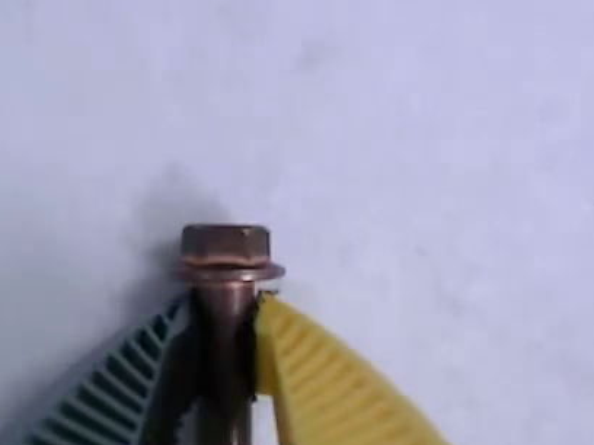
From the viewpoint of this photo, the surface at (254, 416) is 12.1 cm away.
Relative to the camera, the surface at (29, 175) sits at a depth of 11.3 cm.
As the crow flies, the surface at (393, 281) to the surface at (575, 438) is 5.0 cm.
